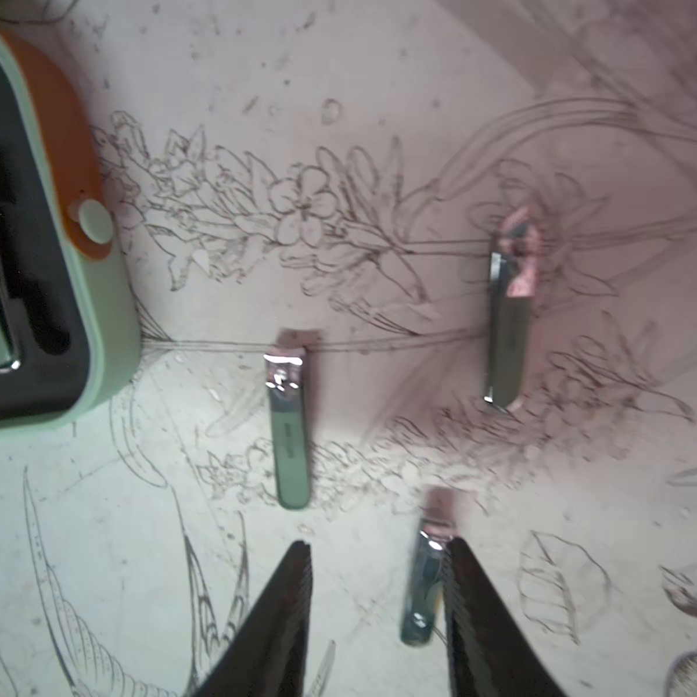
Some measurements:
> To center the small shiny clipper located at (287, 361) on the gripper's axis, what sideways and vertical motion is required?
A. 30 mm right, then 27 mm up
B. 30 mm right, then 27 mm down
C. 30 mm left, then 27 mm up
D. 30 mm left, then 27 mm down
C
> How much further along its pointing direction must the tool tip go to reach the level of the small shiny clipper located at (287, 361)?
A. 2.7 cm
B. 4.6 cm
B
